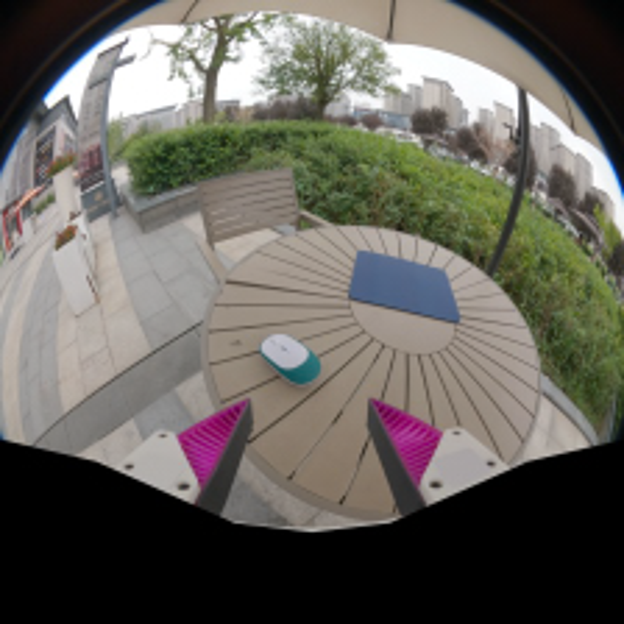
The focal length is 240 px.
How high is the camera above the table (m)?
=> About 0.314 m.
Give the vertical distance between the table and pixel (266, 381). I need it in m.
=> About 0.000 m.
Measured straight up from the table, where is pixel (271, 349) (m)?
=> About 0.019 m.
